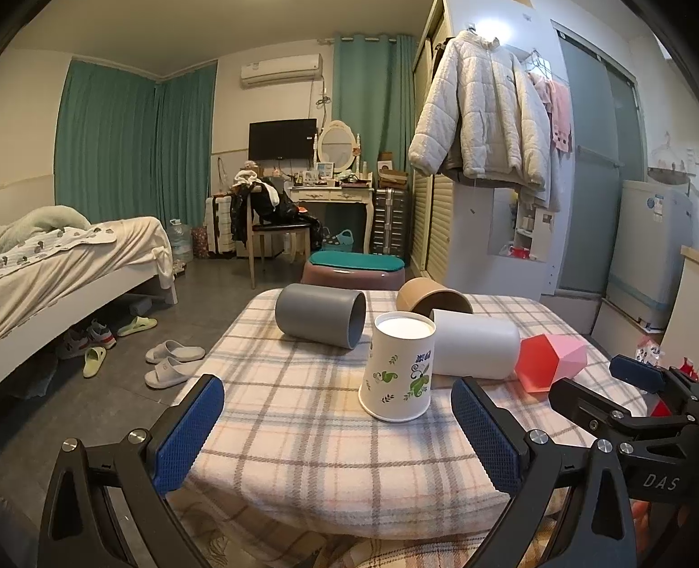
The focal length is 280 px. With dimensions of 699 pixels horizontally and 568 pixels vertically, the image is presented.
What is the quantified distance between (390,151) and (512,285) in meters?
1.880

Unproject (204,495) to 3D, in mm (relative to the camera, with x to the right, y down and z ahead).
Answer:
(-118, 174, 156)

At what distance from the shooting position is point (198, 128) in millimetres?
2644

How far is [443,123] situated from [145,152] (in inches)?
140.38

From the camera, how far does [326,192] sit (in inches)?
93.23

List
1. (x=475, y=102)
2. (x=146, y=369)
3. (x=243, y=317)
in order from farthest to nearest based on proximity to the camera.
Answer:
(x=146, y=369) → (x=475, y=102) → (x=243, y=317)

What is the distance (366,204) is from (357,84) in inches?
54.19

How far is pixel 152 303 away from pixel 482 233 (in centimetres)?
208.6

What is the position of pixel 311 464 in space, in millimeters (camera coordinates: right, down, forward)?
(-28, 137, 178)

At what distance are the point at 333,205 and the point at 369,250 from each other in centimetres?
56.2

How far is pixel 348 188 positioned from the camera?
234.8 centimetres

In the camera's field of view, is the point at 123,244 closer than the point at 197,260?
Yes

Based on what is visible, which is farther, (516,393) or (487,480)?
(516,393)

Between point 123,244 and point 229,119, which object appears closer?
point 123,244

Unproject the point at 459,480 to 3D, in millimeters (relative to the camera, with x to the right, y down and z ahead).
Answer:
(86, 147, 161)

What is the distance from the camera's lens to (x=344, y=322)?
310 mm

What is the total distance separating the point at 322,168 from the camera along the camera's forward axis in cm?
258.0

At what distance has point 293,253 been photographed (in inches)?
110.05

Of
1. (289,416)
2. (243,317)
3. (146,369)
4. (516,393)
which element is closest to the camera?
(289,416)

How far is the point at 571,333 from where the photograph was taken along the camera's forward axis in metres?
0.375

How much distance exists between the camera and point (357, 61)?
2229 millimetres

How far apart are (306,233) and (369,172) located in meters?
1.180

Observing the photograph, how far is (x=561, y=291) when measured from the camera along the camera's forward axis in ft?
4.336
